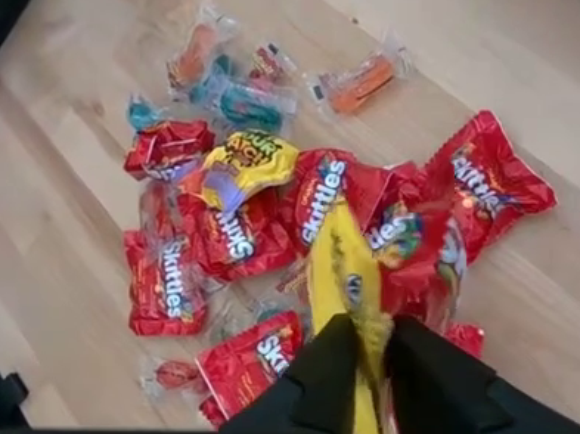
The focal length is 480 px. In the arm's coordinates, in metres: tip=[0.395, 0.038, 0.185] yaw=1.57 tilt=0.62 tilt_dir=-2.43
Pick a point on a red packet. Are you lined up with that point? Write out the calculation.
Red packet: pixel (503, 192)
Going straight down, the gripper lands at: (481, 303)
Gap right in the picture: about 0.016 m
Gap up in the picture: about 0.061 m
Picture right, in the arm's axes = (cos(yaw), sin(yaw)) = (cos(1.57), sin(1.57)) = (0.001, 1.000)
Picture up, in the arm's axes = (-sin(yaw), cos(yaw)) = (-1.000, 0.001)
Move = gap right * picture right + gap up * picture up = 0.016 * (0.001, 1.000) + 0.061 * (-1.000, 0.001) = (-0.061, 0.016) m
Target = tip + move = (0.395, 0.038) + (-0.061, 0.016) = (0.334, 0.054) m
Length of the move = sqrt((-0.061)^2 + 0.016^2) = 0.063 m
Lined up (within 0.02 m)? 0.063 >= 0.02, so no
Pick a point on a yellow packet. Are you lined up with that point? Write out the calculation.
Yellow packet: pixel (247, 166)
Going straight down, the gripper lands at: (481, 303)
Gap right in the picture: about -0.141 m
Gap up in the picture: about 0.088 m
Picture right, in the arm's axes = (cos(yaw), sin(yaw)) = (cos(1.57), sin(1.57)) = (0.001, 1.000)
Picture up, in the arm's axes = (-sin(yaw), cos(yaw)) = (-1.000, 0.001)
Move = gap right * picture right + gap up * picture up = -0.141 * (0.001, 1.000) + 0.088 * (-1.000, 0.001) = (-0.088, -0.141) m
Target = tip + move = (0.395, 0.038) + (-0.088, -0.141) = (0.307, -0.103) m
Length of the move = sqrt((-0.088)^2 + (-0.141)^2) = 0.166 m
Lined up (within 0.02 m)? 0.166 >= 0.02, so no
